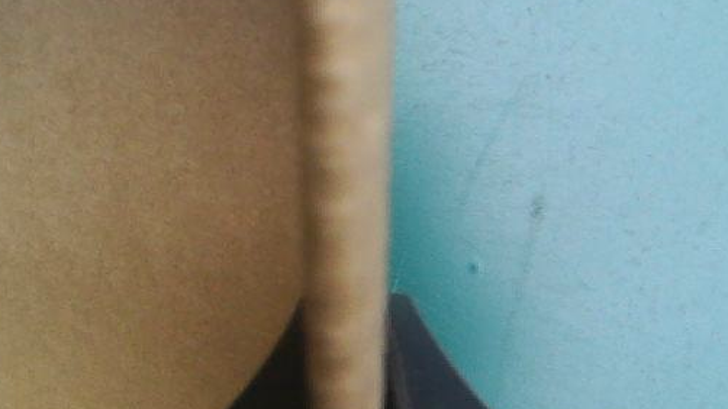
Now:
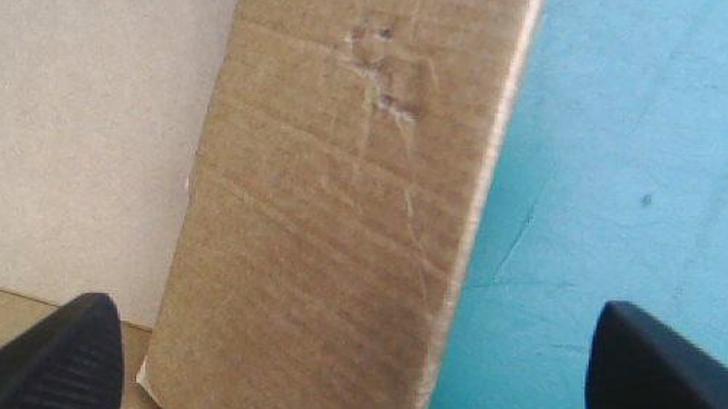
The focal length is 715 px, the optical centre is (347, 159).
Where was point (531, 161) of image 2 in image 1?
[389, 245]
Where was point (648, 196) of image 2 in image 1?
[474, 266]
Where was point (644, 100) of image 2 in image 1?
[463, 195]
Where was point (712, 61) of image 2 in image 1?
[505, 164]
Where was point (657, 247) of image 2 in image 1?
[487, 303]
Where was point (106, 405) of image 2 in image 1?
on the gripper
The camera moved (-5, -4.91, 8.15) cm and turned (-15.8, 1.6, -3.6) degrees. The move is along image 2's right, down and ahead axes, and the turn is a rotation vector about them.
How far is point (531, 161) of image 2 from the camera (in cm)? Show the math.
Match in image 1: (389, 245)
Lens distortion: small
With the camera's turn undone = (389, 245) rotated by (15.8, -1.6, 3.6) degrees = (370, 49)
Disparity in x = 370 - 531 = -161 px
Pixels from centre = 370 - 347 = 23 px
Depth = (focal length * move right - pixels from centre * move ahead) / disparity = (715 * (-5) - 23 * 8.15) / (-161) = (-3575 - 187.45) / (-161) = -3762.45 / (-161) = 23.4 cm
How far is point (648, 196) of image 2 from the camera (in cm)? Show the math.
Match in image 1: (474, 266)
Lens distortion: small
With the camera's turn undone = (474, 266) rotated by (15.8, -1.6, 3.6) degrees = (452, 75)
Disparity in x = 452 - 648 = -196 px
Pixels from centre = 452 - 347 = 105 px
Depth = (focal length * move right - pixels from centre * move ahead) / disparity = (715 * (-5) - 105 * 8.15) / (-196) = (-3575 - 855.75) / (-196) = -4430.75 / (-196) = 22.6 cm
